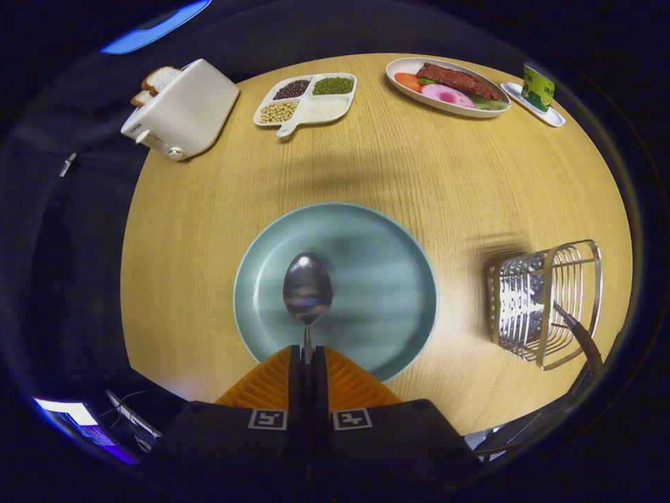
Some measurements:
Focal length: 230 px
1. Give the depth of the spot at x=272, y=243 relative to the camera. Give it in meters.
0.236 meters
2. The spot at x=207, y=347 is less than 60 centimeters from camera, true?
Yes
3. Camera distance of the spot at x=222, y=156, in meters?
0.309 meters
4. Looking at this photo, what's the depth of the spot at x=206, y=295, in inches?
10.6 inches
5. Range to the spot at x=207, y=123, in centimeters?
28.4 centimeters
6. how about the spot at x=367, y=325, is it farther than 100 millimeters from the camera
Yes
